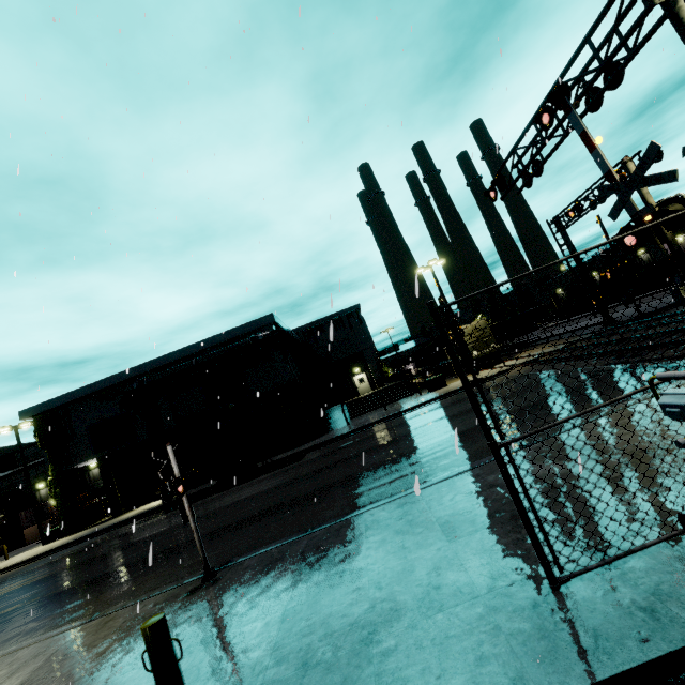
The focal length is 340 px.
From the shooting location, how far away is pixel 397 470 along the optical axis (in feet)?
34.5

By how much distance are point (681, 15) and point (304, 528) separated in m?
14.1

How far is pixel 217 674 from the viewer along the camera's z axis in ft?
13.3

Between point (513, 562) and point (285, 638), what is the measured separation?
291 cm

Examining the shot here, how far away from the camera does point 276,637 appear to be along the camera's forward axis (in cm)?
431

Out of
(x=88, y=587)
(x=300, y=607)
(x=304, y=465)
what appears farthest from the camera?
(x=304, y=465)

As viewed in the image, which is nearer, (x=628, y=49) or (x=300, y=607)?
(x=300, y=607)

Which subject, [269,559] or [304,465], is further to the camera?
[304,465]

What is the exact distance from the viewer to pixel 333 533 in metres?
6.88

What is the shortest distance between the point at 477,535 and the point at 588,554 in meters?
1.44

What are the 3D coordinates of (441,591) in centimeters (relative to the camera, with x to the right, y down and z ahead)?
(115, 288, 396)

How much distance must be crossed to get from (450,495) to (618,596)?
359cm

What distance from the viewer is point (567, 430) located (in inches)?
292

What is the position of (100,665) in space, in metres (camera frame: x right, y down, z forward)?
(-3.77, 5.02, 5.33)

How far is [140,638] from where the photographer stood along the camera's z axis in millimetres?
5672

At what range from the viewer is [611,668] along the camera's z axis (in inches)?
97.0

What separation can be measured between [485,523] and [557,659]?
2.40 metres

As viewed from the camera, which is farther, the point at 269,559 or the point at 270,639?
the point at 269,559

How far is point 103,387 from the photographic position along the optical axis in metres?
27.6

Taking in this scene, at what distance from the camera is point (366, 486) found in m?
10.1

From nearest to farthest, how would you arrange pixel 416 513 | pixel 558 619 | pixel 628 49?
pixel 558 619 < pixel 416 513 < pixel 628 49

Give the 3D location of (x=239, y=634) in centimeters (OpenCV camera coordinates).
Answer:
(-142, 400, 470)

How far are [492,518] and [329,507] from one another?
5.49m
